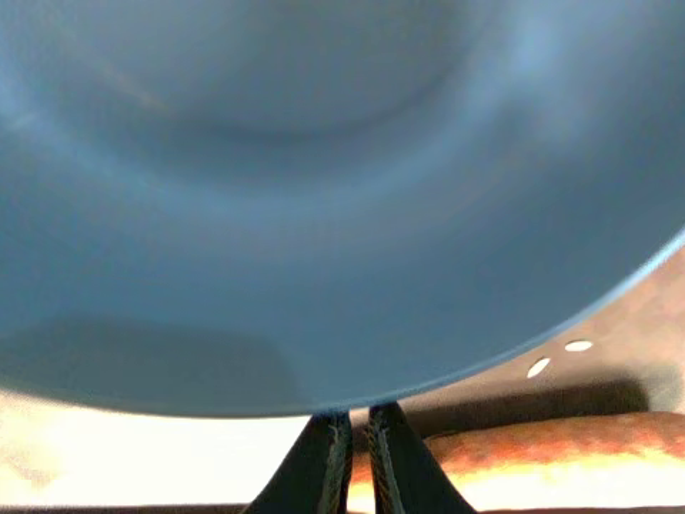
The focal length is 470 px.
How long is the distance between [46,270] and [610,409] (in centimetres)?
17.0

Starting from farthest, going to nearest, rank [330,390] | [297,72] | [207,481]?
[207,481]
[297,72]
[330,390]

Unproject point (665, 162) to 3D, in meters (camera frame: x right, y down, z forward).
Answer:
(0.064, -0.019, 0.089)

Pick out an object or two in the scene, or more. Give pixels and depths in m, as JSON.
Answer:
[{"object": "orange carrot", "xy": [565, 450], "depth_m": 0.131}, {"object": "bowl", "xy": [296, 187], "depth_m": 0.113}]

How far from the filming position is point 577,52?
104 millimetres

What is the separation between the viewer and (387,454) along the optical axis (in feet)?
0.228

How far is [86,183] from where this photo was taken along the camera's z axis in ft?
0.334

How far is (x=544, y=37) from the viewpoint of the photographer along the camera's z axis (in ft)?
0.354

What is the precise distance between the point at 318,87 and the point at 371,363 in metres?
0.065

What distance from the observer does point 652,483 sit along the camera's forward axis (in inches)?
5.19

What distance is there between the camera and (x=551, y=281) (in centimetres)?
9.1

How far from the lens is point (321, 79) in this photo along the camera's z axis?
0.109m

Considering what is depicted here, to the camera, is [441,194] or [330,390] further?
[441,194]

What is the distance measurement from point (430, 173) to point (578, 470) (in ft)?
0.310

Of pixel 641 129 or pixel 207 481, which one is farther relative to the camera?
pixel 207 481

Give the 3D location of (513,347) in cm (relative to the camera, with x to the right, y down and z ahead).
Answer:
(3.2, 1.7, 8.6)

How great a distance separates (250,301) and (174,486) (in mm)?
66

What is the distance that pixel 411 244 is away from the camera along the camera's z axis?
10.7cm
